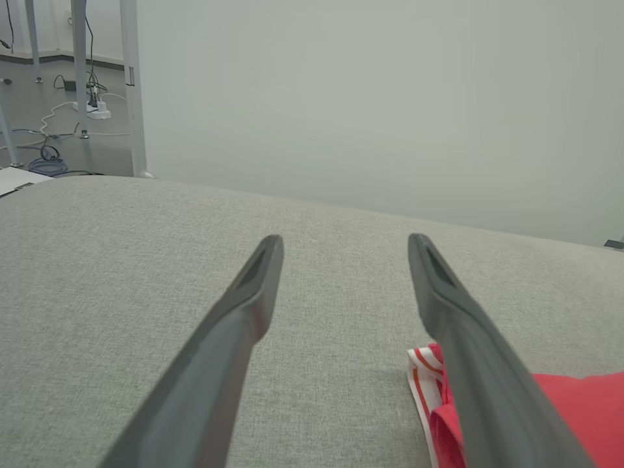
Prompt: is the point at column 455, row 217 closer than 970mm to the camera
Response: Yes

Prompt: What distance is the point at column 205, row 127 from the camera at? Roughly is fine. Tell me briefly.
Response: Close to 651mm.

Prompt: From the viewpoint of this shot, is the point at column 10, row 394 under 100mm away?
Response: No

